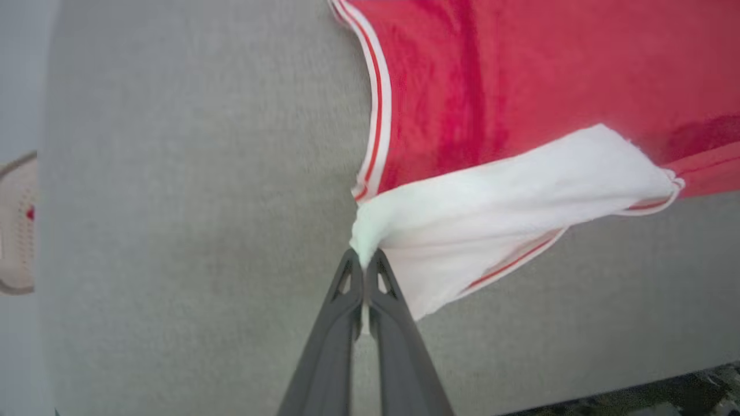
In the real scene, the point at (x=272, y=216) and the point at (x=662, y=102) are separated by 30.6 centimetres, point to point.
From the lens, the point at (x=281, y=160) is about 21.8 centimetres away.
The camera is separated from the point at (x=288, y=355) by 20.6 centimetres.
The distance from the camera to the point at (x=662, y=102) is 19.0 centimetres.
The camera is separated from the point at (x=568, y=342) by 19.4 centimetres.
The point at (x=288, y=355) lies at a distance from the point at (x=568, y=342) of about 20.7 centimetres.
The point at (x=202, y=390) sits 20.2 centimetres from the camera.
